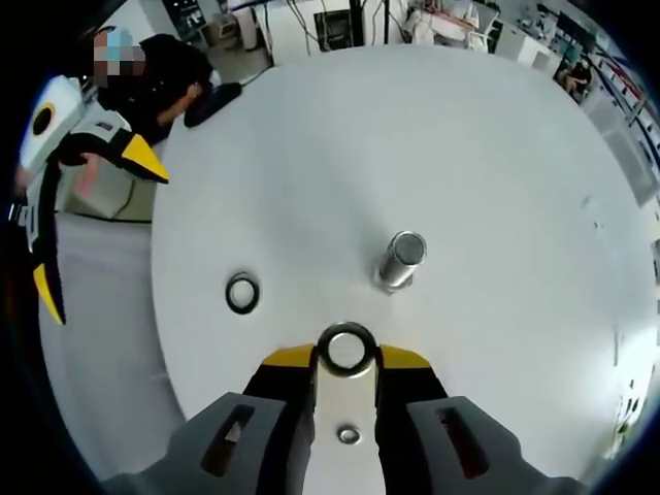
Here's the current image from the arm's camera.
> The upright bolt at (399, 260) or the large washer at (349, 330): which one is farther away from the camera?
The large washer.
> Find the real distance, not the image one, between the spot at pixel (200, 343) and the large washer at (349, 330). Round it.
Approximately 14 cm.
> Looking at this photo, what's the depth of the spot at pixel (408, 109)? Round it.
Approximately 22 cm.
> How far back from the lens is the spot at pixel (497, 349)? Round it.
Approximately 13 cm.
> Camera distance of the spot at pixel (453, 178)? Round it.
Approximately 18 cm.
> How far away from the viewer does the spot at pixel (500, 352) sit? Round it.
Approximately 13 cm.
